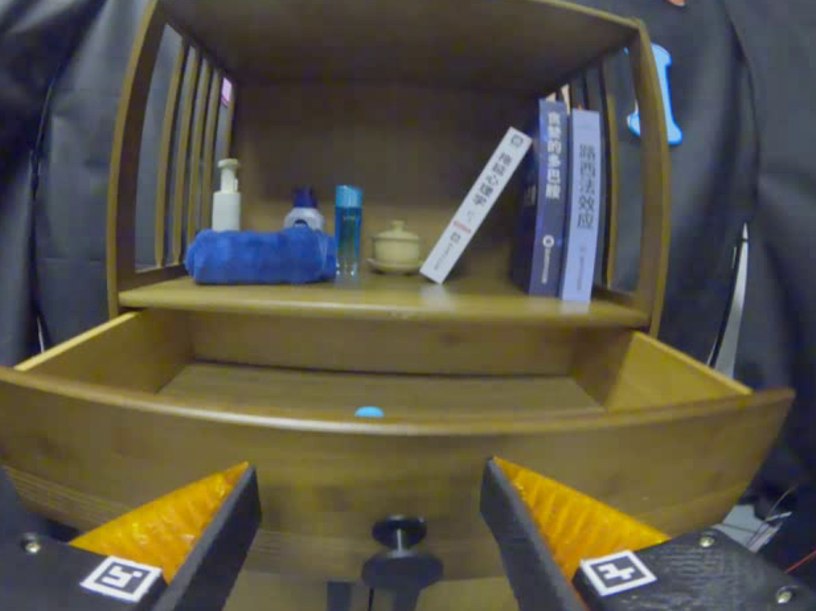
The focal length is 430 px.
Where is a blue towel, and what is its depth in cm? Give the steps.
Location: (233, 254)
Edges: (185, 258), (335, 253)
Span in pixels = √((335 − 185)² + (258 − 253)²) = 150 px
Physical span ≈ 17.1 cm
Depth = focal length × physical span / span in pixels = 430 × 17.1 / 150 = 49.0 cm
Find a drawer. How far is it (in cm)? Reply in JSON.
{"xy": [679, 443], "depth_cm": 17.5}
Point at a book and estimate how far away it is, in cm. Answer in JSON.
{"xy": [515, 146], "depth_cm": 50.6}
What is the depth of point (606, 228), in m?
0.47
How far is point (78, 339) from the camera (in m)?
0.29
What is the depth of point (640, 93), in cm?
36.3
